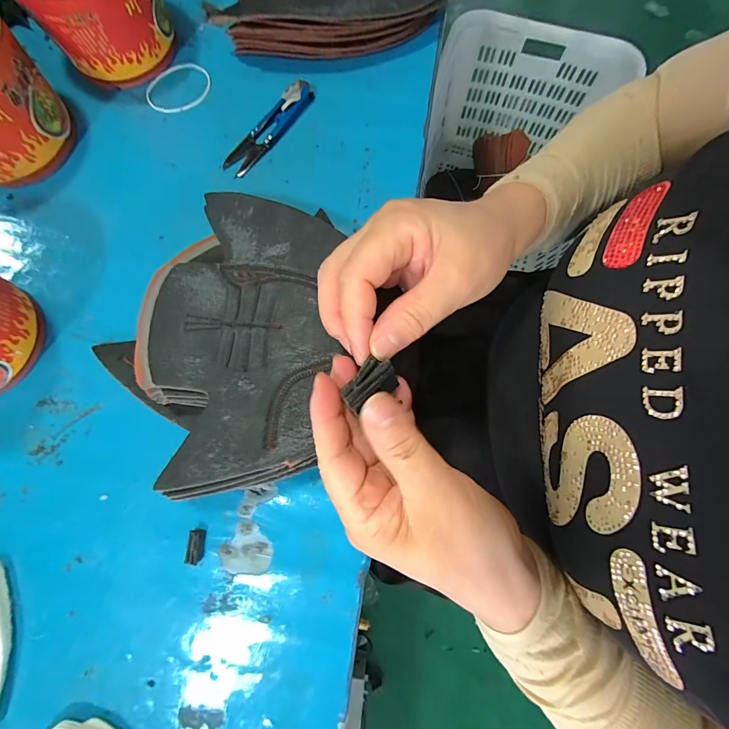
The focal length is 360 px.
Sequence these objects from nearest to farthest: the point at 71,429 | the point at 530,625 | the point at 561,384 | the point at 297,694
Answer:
the point at 530,625 → the point at 561,384 → the point at 297,694 → the point at 71,429

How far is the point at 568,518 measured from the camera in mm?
182

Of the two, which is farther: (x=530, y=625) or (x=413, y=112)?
(x=413, y=112)

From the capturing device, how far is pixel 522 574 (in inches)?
6.48

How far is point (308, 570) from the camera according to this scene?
246 millimetres

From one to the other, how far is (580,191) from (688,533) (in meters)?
0.192

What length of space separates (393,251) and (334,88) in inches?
10.04

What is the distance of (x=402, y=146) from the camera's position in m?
0.313

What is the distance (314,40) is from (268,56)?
0.048 meters

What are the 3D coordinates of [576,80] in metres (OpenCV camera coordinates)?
(0.562, -0.754, 0.953)

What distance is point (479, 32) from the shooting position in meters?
0.894

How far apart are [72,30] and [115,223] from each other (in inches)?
5.68

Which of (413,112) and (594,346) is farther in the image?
(413,112)

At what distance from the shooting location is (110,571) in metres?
0.250

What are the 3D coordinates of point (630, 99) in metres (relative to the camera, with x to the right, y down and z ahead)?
(0.184, -0.184, 0.249)

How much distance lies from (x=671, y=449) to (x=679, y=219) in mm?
101

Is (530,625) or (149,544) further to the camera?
(149,544)

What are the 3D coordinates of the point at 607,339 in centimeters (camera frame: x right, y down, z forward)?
(11.8, -1.2, 17.5)

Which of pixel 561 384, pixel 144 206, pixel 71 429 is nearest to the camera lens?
pixel 561 384

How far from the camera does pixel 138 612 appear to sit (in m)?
0.244

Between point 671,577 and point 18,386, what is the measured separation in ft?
1.363

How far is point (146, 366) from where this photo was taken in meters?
0.237

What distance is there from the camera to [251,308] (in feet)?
0.805
